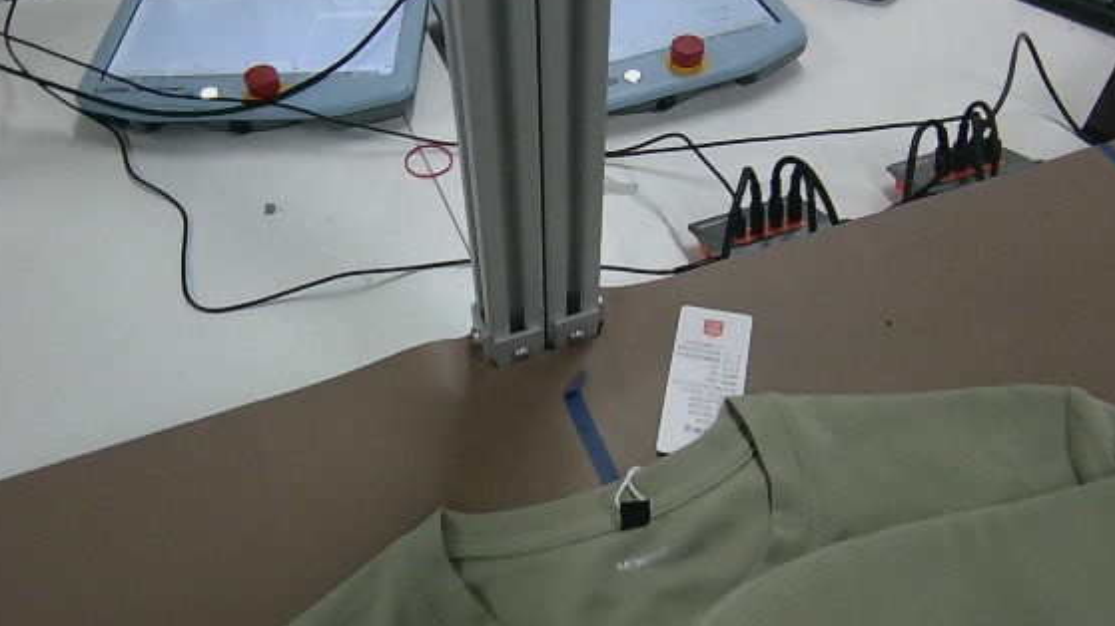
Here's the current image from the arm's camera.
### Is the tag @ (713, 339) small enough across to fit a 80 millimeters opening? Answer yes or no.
yes

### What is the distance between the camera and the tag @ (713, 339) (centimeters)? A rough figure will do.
51

